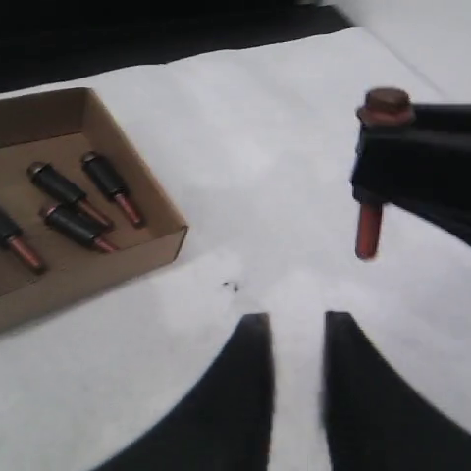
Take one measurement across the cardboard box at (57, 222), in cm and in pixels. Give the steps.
Real size ≈ 15.9 cm
Edge pixels: (8, 99), (87, 296)
Size in pixels = √((87 - 8)² + (296 - 99)²) = 212 px
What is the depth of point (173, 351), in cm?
34.5
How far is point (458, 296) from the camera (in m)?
0.494
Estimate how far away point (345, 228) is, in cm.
48.9
